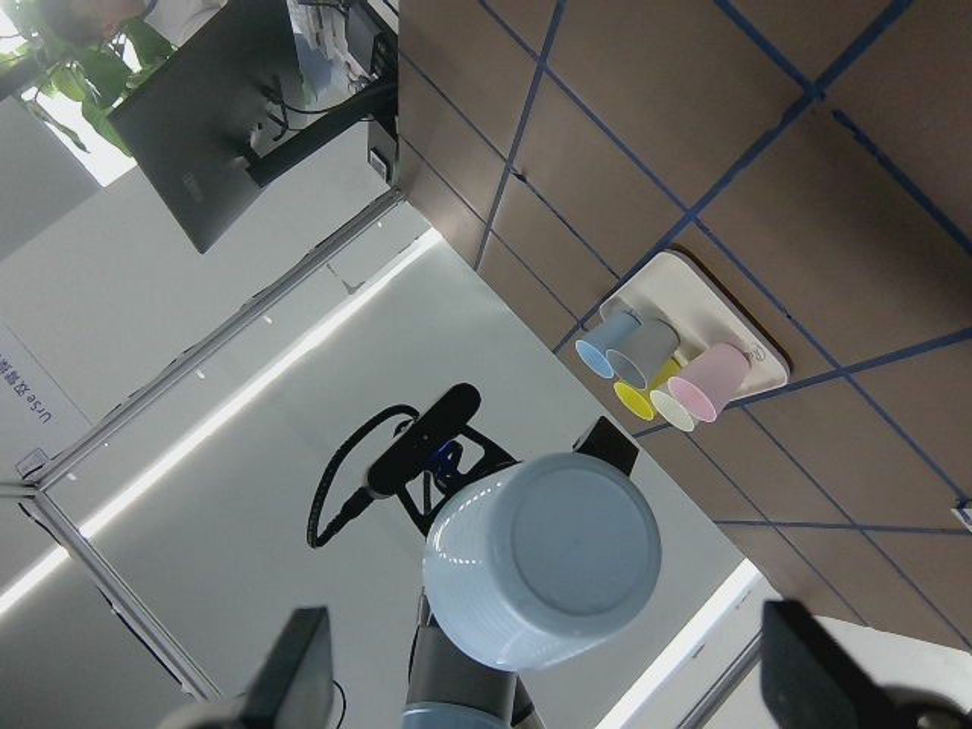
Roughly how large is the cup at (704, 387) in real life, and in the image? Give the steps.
Actual size ≈ 9.8 cm
Edge pixels: (685, 407), (740, 352)
Size in pixels = √((740 − 685)² + (407 − 352)²) = 78 px
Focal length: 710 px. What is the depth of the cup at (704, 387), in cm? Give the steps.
Distance from the camera = focal length × actual size / size in pixels = 710 × 9.8 / 78 = 89.2 cm
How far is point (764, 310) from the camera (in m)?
0.801
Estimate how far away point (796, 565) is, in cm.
126.5
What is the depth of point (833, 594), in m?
1.230
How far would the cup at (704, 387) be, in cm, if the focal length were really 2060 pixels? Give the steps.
Distance from the camera = focal length × actual size / size in pixels = 2060 × 9.8 / 78 = 258.8 cm
